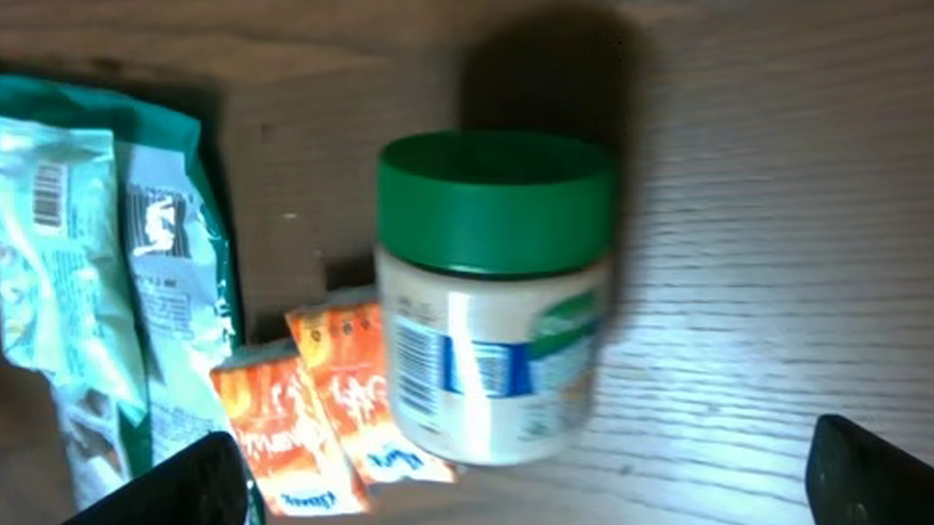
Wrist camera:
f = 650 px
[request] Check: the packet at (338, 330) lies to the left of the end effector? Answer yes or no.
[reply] Yes.
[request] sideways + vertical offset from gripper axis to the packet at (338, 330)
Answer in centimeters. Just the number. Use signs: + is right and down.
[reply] -6.1, 5.0
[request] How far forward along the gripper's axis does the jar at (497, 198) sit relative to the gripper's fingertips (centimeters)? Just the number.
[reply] 7.2
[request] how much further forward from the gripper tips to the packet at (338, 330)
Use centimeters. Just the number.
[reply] 12.2
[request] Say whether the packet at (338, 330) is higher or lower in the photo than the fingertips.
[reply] Higher.
